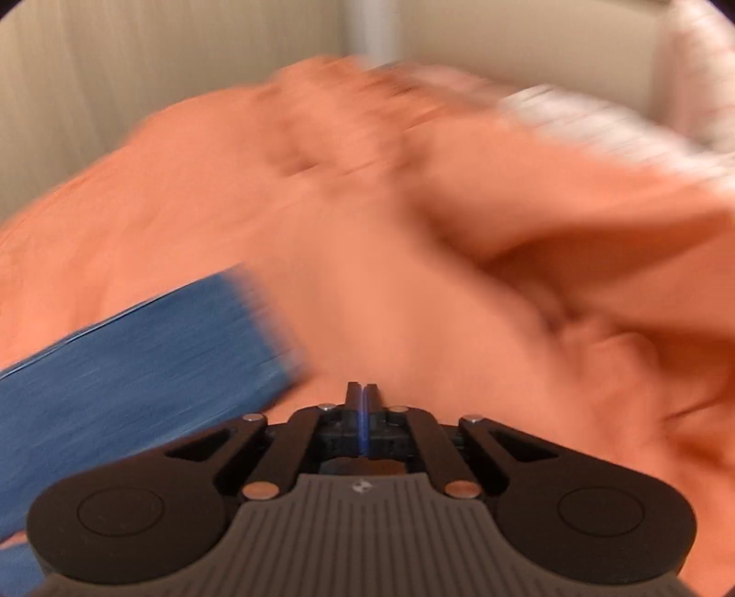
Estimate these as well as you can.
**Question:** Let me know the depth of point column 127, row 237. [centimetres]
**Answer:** I'd say 32.8 cm.

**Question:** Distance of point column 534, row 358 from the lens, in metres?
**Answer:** Close to 0.125 m.

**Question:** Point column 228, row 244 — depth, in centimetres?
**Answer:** I'd estimate 30.3 cm.

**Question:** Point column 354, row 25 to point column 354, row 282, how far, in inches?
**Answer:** 67.2 in

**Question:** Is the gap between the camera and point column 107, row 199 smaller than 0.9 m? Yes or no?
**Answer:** Yes

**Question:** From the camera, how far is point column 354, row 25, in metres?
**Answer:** Maybe 1.219 m.

